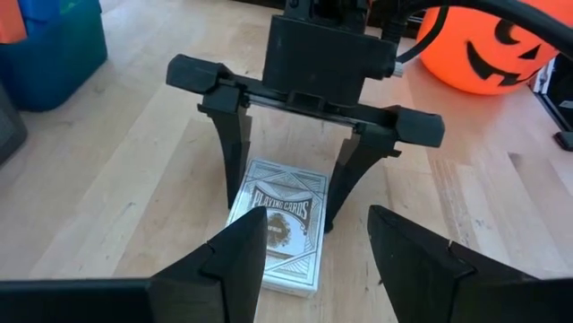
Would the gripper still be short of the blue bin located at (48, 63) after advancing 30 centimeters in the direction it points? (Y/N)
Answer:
N
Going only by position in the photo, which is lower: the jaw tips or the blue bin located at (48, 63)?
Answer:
In the photo, the jaw tips appear lower than the blue bin located at (48, 63).
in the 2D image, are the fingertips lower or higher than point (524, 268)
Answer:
In the 2D image, the fingertips appear higher than point (524, 268).
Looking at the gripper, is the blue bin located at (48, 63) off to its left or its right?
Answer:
With respect to the fingers, the blue bin located at (48, 63) is located on the left.
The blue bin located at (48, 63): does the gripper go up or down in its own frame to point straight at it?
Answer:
To aim directly at the blue bin located at (48, 63), the end effector must shift, in its own frame, up.
